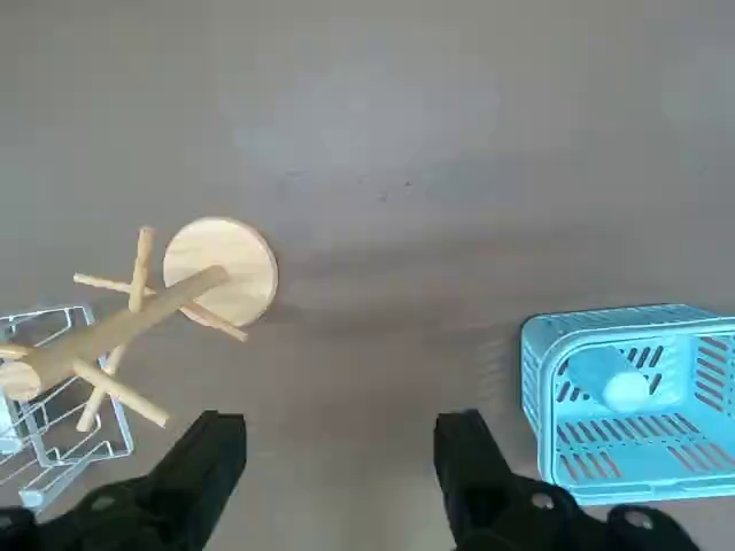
(1) I'm wondering how far the light-blue slotted plastic basket at column 544, row 403 is from point column 691, row 526.
Options: 10.7 inches | 17.3 inches
Solution: 17.3 inches
(2) Point column 671, row 319 to the small pale-blue plastic cup at column 614, row 382, how far?
Options: 15.3 inches | 4.4 inches | 8.2 inches | 28.4 inches
Solution: 4.4 inches
(3) Report the depth value at the light-blue slotted plastic basket at column 544, row 403.
Options: 65.6 inches | 18.4 inches | 123.8 inches | 34.7 inches
Solution: 18.4 inches
(4) Compare the depth of point column 46, row 467 and point column 671, row 319. Which is farther?
Options: point column 671, row 319 | point column 46, row 467
Solution: point column 46, row 467
(5) Tell me the distance from the camera to the small pale-blue plastic cup at column 614, row 382.
Options: 66.3 inches | 37.3 inches | 21.0 inches | 117.9 inches
Solution: 21.0 inches
(6) So how far away from us is point column 185, row 70 in this picture?
Options: 30.8 inches | 21.2 inches
Solution: 21.2 inches
(7) Calculate the distance from point column 185, row 70 to point column 146, row 324.
Options: 21.1 inches | 13.4 inches
Solution: 13.4 inches
